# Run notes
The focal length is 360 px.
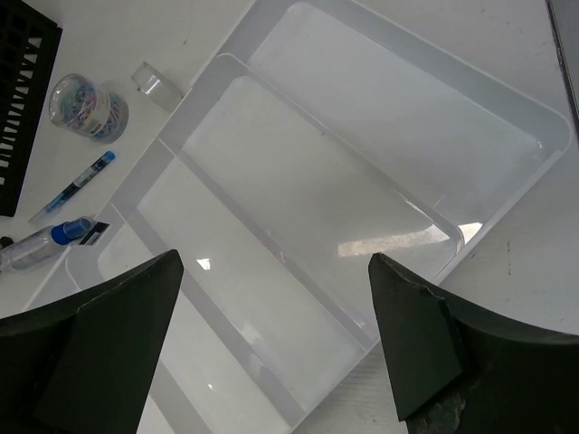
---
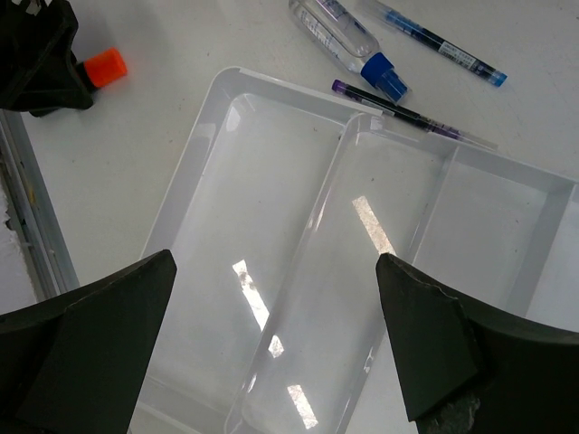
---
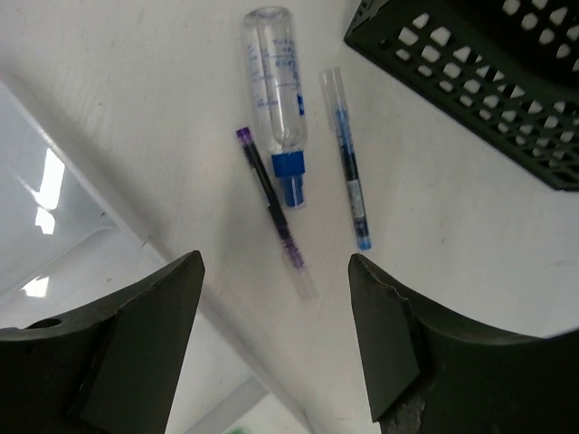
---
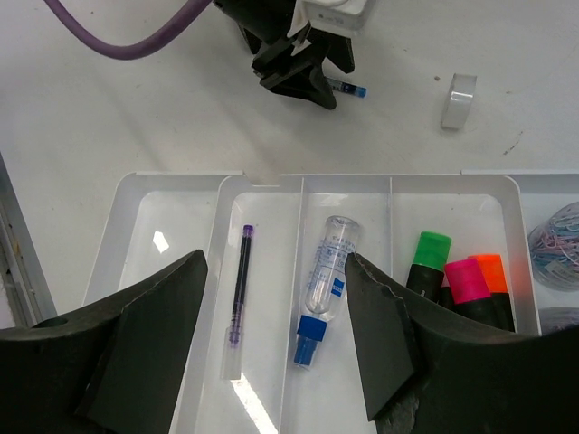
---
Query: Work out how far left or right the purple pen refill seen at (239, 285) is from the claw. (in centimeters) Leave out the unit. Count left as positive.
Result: 4.1
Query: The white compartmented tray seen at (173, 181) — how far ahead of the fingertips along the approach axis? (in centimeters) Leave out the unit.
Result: 18.9
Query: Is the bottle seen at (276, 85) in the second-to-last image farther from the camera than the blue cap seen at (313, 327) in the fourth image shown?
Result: No
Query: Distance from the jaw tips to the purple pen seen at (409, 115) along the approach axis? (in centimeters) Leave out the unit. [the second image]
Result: 16.9
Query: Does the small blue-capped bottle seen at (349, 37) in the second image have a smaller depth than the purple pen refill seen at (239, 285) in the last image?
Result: Yes
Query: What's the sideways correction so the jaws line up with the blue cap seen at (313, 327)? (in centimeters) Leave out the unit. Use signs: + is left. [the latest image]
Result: -2.5
